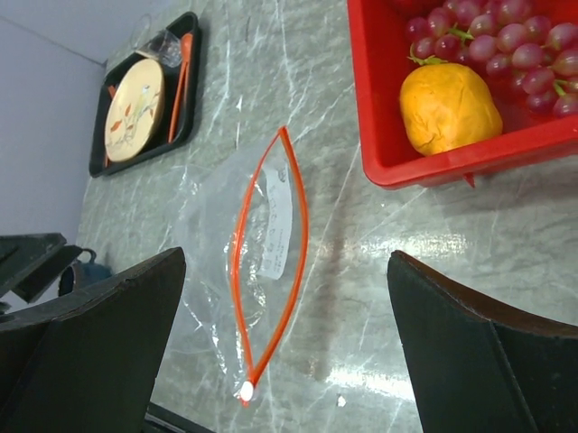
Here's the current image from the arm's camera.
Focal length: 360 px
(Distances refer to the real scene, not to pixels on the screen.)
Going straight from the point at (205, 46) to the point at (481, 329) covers 24.3 inches.
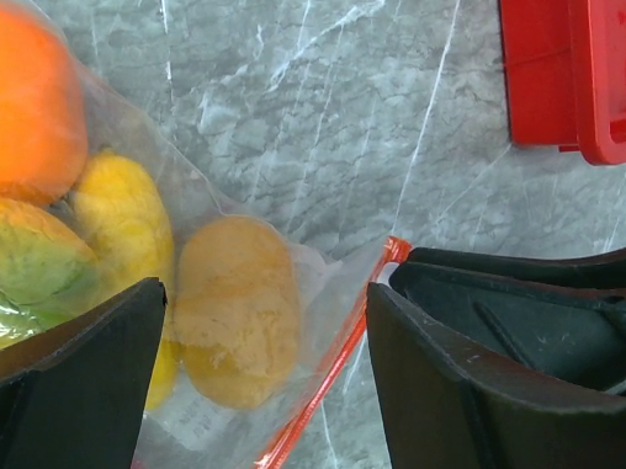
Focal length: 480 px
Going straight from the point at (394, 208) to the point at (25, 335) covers 9.5 inches.
